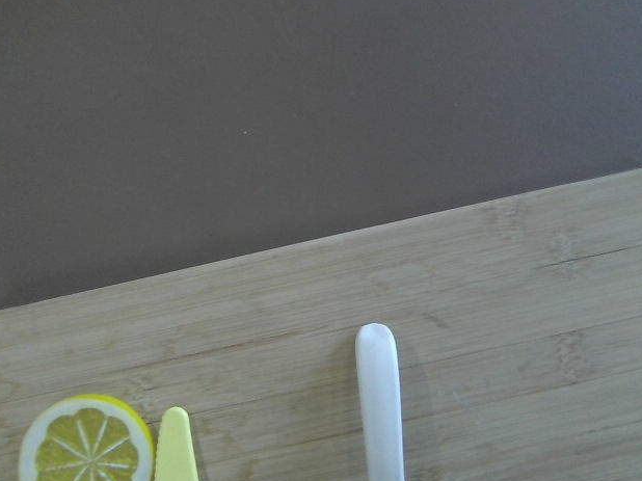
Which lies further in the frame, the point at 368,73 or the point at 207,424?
the point at 368,73

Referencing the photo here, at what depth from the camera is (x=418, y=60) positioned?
0.778 feet

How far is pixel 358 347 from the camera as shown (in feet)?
0.676

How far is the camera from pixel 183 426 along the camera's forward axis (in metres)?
0.210

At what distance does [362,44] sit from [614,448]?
0.720 ft

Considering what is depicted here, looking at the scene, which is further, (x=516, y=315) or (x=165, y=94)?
(x=165, y=94)

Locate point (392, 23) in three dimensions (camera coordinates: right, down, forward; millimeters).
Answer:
(35, -107, 239)

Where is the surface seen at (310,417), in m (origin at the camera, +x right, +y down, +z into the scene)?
(-0.005, 0.078, 0.213)

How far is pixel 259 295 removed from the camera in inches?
8.54

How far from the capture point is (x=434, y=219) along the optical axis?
219mm

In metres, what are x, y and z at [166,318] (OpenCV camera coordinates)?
(-0.069, 0.035, 0.216)

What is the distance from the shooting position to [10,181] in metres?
0.237

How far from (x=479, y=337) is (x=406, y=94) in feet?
0.393

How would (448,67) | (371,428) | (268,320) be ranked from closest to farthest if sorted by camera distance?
1. (371,428)
2. (268,320)
3. (448,67)

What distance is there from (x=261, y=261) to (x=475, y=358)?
105 mm

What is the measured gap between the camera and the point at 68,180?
0.237m

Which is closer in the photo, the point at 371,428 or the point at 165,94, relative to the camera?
the point at 371,428

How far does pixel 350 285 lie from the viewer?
0.217 meters

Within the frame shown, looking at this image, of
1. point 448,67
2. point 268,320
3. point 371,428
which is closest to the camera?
point 371,428

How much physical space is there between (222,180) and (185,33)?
0.249ft

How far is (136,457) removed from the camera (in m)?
0.208

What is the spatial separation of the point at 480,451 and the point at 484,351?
44 mm

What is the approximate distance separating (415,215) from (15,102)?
20.5 centimetres
